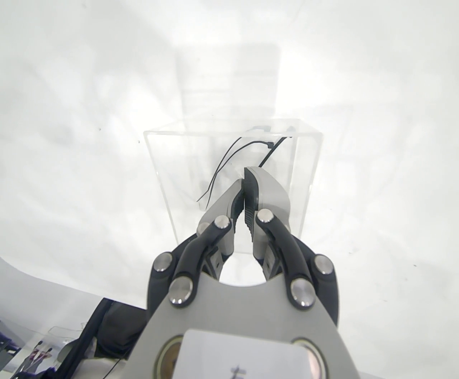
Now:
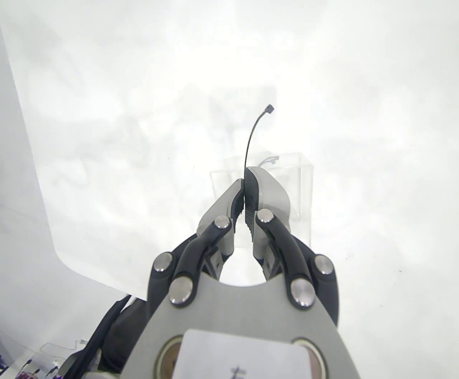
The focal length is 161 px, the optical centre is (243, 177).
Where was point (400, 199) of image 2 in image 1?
[430, 175]
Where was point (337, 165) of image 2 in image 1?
[347, 129]
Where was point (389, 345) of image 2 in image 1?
[389, 334]
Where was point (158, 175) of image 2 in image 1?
[93, 155]
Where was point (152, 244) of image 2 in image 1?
[111, 244]
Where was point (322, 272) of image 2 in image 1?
on the gripper
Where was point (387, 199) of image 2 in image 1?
[413, 175]
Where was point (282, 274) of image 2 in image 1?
on the gripper
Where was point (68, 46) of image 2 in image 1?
out of view
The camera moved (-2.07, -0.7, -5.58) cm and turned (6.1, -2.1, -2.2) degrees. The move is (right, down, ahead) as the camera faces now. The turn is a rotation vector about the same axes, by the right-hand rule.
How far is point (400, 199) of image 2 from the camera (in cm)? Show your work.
In image 1: (430, 175)
Lens distortion: small
With the camera's turn undone = (430, 175) rotated by (-6.1, 2.1, 2.2) degrees = (445, 200)
Parallax in x = 445 - 400 = 45 px
Pixels from centre = 445 - 243 = 202 px
Depth = (focal length · move right - pixels from centre · move ahead) / parallax = (161 · (-2.07) - 202 · (-5.58)) / 45 = (-333.27 - (-1127.16)) / 45 = 793.89 / 45 = 17.6 cm
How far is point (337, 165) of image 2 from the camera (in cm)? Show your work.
In image 1: (347, 129)
Lens distortion: small
With the camera's turn undone = (347, 129) rotated by (-6.1, 2.1, 2.2) degrees = (354, 150)
Parallax in x = 354 - 337 = 17 px
Pixels from centre = 354 - 243 = 111 px
Depth = (focal length · move right - pixels from centre · move ahead) / parallax = (161 · (-2.07) - 111 · (-5.58)) / 17 = (-333.27 - (-619.38)) / 17 = 286.11 / 17 = 16.8 cm
